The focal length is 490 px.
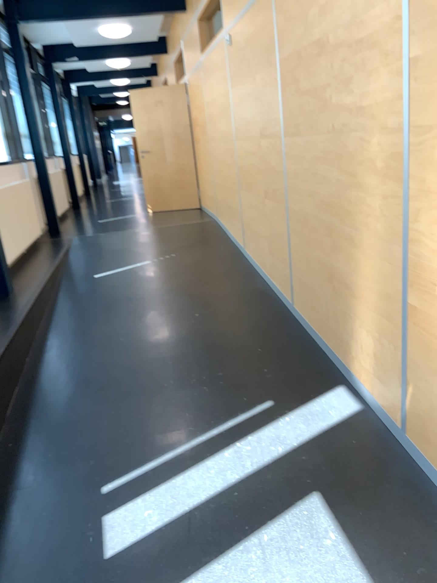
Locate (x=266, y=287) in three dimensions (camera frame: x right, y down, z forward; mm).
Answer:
(447, 17, 4469)

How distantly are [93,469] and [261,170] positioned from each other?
272 centimetres

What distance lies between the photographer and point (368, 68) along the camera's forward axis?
2158 millimetres

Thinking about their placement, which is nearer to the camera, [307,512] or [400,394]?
[307,512]

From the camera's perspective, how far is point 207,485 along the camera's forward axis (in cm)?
224

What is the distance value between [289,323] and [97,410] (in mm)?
1580

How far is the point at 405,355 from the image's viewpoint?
7.19 ft

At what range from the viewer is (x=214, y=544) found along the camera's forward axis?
6.34ft

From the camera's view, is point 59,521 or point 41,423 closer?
point 59,521

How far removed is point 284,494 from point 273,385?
875 mm

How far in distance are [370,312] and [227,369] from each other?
1065mm

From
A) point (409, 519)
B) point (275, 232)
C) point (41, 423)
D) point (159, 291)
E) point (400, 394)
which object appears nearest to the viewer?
point (409, 519)

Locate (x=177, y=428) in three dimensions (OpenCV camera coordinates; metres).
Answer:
(-0.22, 0.78, 2.65)

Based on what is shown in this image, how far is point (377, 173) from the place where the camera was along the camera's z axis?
7.23 feet

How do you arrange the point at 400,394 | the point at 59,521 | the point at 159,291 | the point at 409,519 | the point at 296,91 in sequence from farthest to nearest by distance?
the point at 159,291 > the point at 296,91 > the point at 400,394 > the point at 59,521 > the point at 409,519

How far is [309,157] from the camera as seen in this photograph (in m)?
3.02

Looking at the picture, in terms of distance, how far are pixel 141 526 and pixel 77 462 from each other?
57cm

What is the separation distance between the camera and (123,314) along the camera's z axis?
4129mm

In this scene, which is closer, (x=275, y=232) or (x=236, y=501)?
(x=236, y=501)

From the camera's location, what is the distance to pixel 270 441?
2.48 metres

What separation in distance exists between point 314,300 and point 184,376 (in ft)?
3.30

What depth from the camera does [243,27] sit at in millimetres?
3992

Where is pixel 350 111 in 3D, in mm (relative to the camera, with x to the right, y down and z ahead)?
(650, -847, 2385)
